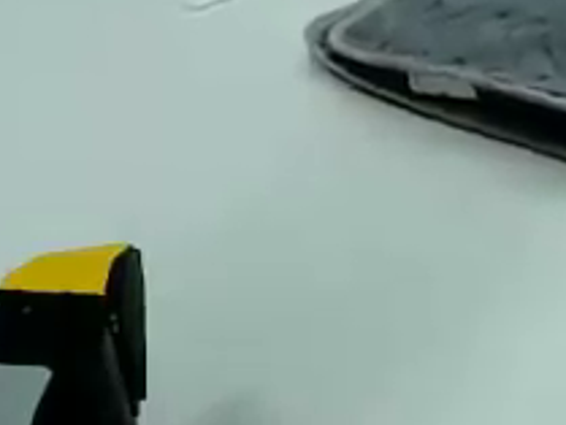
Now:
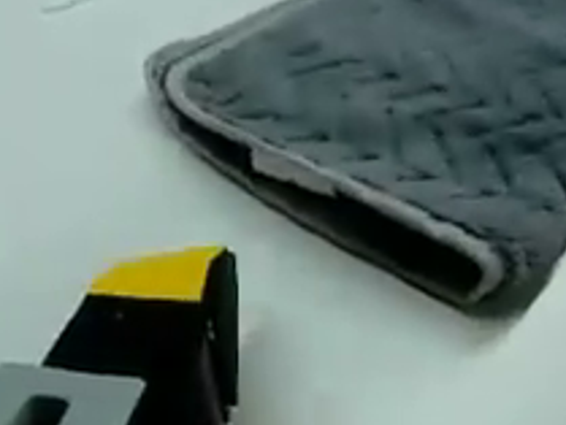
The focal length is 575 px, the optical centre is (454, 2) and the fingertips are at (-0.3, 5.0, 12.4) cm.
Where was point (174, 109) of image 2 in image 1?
[340, 59]
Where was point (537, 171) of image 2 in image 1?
out of view
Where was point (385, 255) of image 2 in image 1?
[516, 133]
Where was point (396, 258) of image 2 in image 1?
[525, 133]
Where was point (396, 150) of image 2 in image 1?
[517, 63]
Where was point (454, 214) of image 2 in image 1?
out of view
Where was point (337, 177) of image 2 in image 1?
[478, 78]
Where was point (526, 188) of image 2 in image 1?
out of view
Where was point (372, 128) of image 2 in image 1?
[496, 51]
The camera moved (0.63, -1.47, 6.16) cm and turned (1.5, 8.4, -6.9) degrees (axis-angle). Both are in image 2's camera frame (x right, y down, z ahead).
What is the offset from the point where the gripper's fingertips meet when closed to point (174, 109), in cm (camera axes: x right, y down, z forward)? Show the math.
Same point in image 1: (340, 59)
Lens distortion: too large to triangulate
Depth: about 19.3 cm
Right of the camera: about -10.4 cm
Down from the camera: about 4.0 cm
From the fingertips = (right, down, depth) - fingertips = (-10.4, 4.0, 19.3) - (-0.3, 5.0, 12.4) = (-10.1, -1.0, 6.9) cm
Would closing now pinch that exact spot? no
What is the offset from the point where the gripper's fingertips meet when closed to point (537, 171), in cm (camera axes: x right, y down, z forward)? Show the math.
Same point in image 1: out of view, so can't triangulate
Depth: about 17.5 cm
Right of the camera: about 2.6 cm
Down from the camera: about 5.4 cm
From the fingertips = (right, down, depth) - fingertips = (2.6, 5.4, 17.5) - (-0.3, 5.0, 12.4) = (2.9, 0.4, 5.1) cm
Would closing now pinch that exact spot? no
